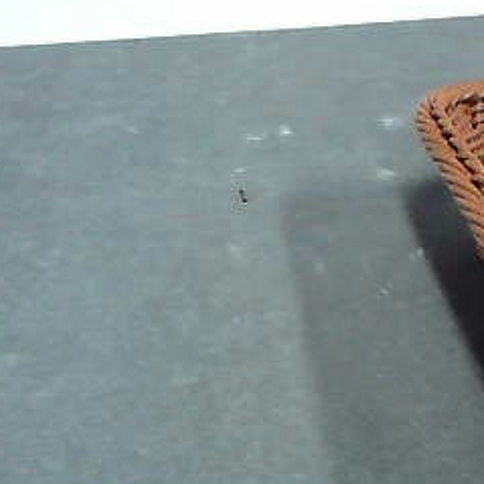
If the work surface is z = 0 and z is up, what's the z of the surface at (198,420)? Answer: 0.000 m.
